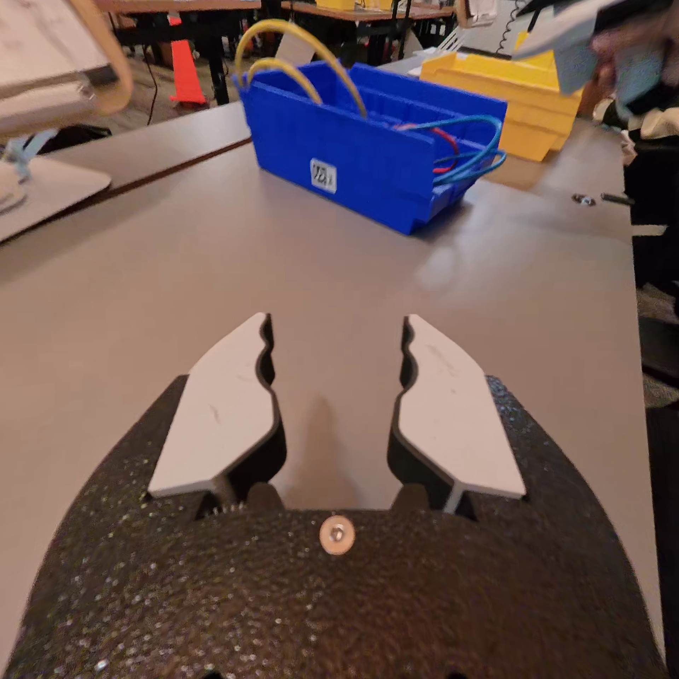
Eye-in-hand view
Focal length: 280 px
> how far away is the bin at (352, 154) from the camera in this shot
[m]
Around 0.317 meters
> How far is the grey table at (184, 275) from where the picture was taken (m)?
Around 0.279 meters
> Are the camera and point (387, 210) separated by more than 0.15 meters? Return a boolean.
True
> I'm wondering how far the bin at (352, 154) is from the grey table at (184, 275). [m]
Around 0.223 meters
